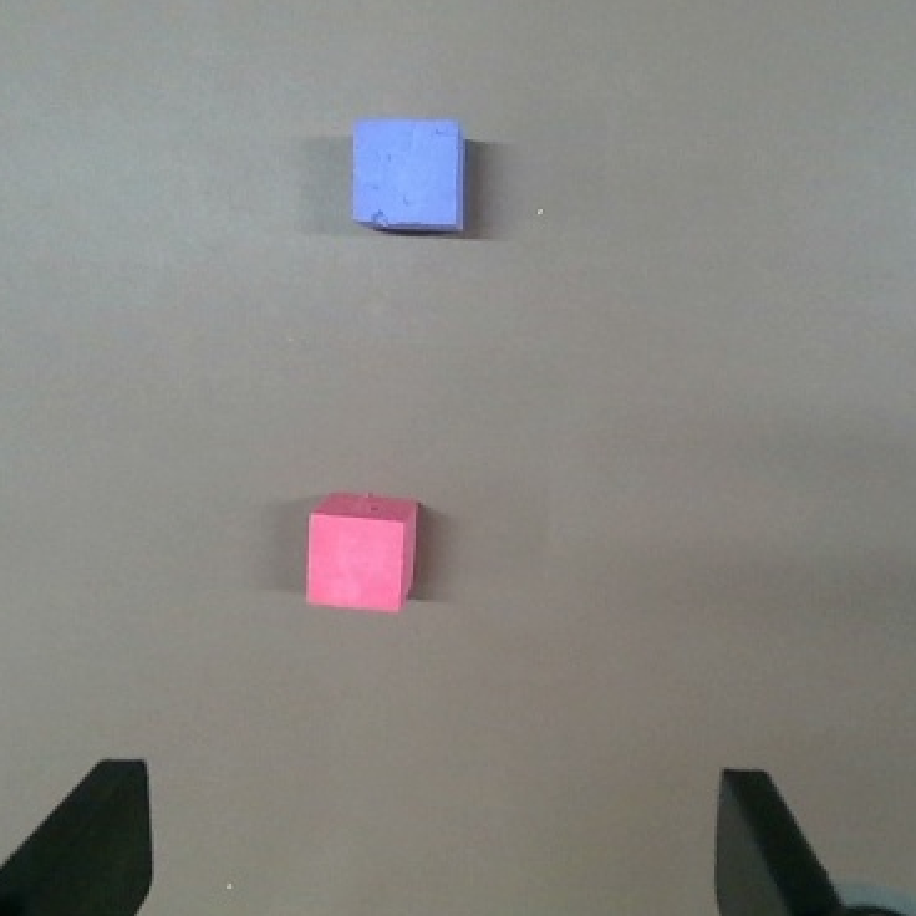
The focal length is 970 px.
Q: Along the gripper's pointing direction, how far is the fingertip plane from the pinkish-red cube? Use a full sentence.
A: The approach-axis offset between the TCP and the pinkish-red cube is 43.5 centimeters.
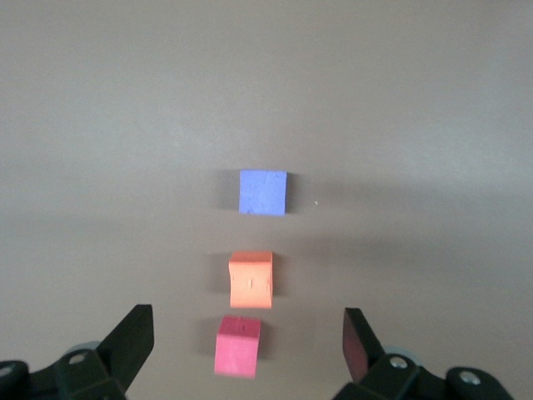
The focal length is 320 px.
Q: Along the gripper's pointing direction, how far is the fingertip plane from the pinkish-red cube? Use a full sentence.
A: The approach-axis offset between the TCP and the pinkish-red cube is 28.5 centimeters.
